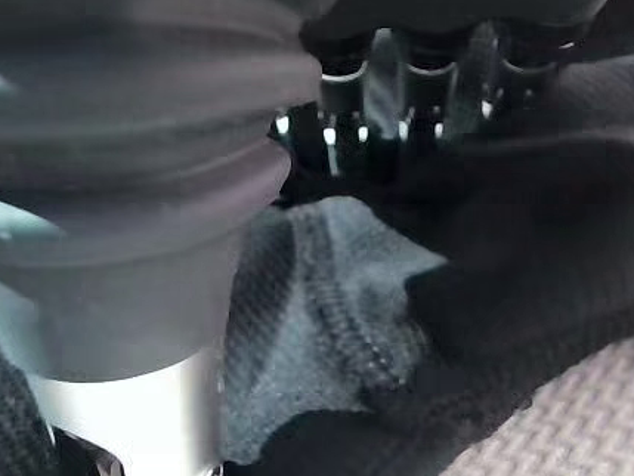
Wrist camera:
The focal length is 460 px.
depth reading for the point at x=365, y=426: 7.9 centimeters.
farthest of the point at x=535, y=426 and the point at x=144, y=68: The point at x=535, y=426.
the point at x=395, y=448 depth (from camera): 7.7 centimeters.
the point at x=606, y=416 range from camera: 7.8 centimeters.
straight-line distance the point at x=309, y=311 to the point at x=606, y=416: 5.8 centimeters.
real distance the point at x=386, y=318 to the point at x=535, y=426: 3.3 centimeters.
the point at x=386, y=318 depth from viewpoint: 8.9 centimeters.
